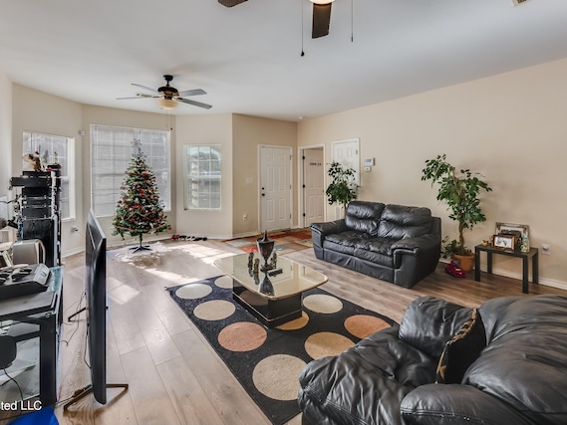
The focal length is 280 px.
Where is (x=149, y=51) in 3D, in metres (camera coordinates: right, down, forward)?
(-1.47, -1.77, 3.00)

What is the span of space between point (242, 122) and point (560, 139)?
508 cm

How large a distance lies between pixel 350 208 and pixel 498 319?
11.7 feet

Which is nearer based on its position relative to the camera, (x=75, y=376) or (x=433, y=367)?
(x=433, y=367)

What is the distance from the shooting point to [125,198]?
15.9 ft

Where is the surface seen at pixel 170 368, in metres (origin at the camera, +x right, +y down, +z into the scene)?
(-0.81, 1.12, 1.97)

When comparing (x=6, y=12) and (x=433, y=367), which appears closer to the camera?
(x=433, y=367)

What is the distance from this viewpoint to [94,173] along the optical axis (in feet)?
16.8

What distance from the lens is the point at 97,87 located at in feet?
13.3

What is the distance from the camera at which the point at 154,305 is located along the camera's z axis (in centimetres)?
291

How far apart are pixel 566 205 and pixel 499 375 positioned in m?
3.90

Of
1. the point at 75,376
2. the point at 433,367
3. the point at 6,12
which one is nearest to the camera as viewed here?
the point at 433,367

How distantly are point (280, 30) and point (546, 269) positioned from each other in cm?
426

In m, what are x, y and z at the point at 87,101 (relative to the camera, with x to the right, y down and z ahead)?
(-3.47, -1.97, 4.78)

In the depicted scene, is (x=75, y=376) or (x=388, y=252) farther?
(x=388, y=252)

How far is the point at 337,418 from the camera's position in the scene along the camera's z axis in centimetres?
110

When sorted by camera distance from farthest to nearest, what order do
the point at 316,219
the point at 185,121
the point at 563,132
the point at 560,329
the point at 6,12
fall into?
1. the point at 316,219
2. the point at 185,121
3. the point at 563,132
4. the point at 6,12
5. the point at 560,329

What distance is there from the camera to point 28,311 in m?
1.54

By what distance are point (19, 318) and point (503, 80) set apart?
5.52 m

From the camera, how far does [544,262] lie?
3661mm

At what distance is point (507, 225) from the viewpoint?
12.6 feet

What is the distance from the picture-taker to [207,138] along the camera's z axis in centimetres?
600

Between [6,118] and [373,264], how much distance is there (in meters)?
5.29
